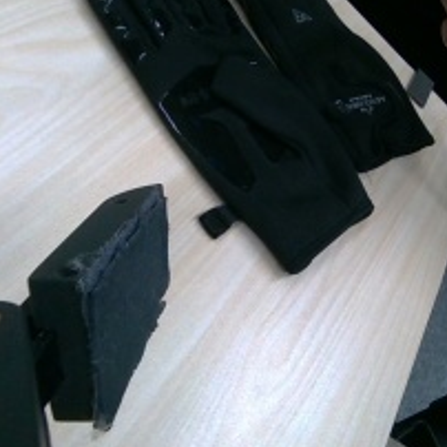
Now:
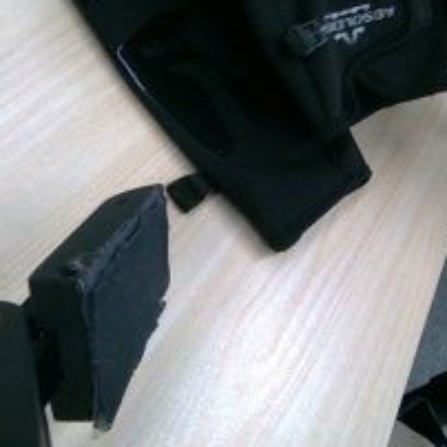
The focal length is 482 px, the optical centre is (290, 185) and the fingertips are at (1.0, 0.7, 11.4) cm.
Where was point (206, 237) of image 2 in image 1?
[231, 260]
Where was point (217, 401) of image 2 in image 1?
[240, 399]
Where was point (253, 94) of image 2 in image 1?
[271, 137]
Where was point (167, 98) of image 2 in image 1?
[199, 141]
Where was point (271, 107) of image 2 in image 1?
[286, 148]
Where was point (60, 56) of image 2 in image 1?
[113, 105]
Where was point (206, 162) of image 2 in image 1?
[232, 196]
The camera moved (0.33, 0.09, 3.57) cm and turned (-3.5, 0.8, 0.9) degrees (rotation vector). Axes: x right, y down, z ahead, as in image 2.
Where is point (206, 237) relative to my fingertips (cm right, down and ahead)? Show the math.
Same point in image 1: (231, 260)
Lens distortion: small
With the camera's turn undone = (231, 260) rotated by (3.5, -0.8, -0.9) degrees = (226, 231)
Parallax in x = 226 - 206 = 20 px
Pixels from centre = 226 - 290 = -64 px
Depth = (focal length * move right - pixels from centre * move ahead) / parallax = (482 * 0.33 - (-64) * 3.57) / 20 = (159.06 - (-228.48)) / 20 = 387.54 / 20 = 19.4 cm
Right of the camera = (x - centre x) * depth / focal length = (206 - 290) * 19.4 / 482 = -3.4 cm
Down from the camera = (y - centre y) * depth / focal length = (237 - 185) * 19.4 / 482 = 2.1 cm
From the fingertips = (right, down, depth) - fingertips = (-3.4, 2.1, 19.4) - (1.0, 0.7, 11.4) = (-4.4, 1.4, 8.0) cm
Between the fingers? no
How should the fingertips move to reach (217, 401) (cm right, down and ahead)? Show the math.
Same point in image 1: (240, 399)
Lens distortion: small
With the camera's turn undone = (240, 399) rotated by (3.5, -0.8, -0.9) degrees = (238, 366)
Parallax in y = 366 - 401 = -35 px
Pixels from centre = 366 - 185 = 181 px
Depth = (focal length * move down - pixels from centre * move ahead) / parallax = (482 * 0.09 - 181 * 3.57) / (-35) = (43.38 - 646.17) / (-35) = -602.79 / (-35) = 17.2 cm
Right of the camera = (x - centre x) * depth / focal length = (217 - 290) * 17.2 / 482 = -2.6 cm
Down from the camera = (y - centre y) * depth / focal length = (401 - 185) * 17.2 / 482 = 7.7 cm
From the fingertips = (right, down, depth) - fingertips = (-2.6, 7.7, 17.2) - (1.0, 0.7, 11.4) = (-3.6, 7.0, 5.8) cm
Between the fingers? no
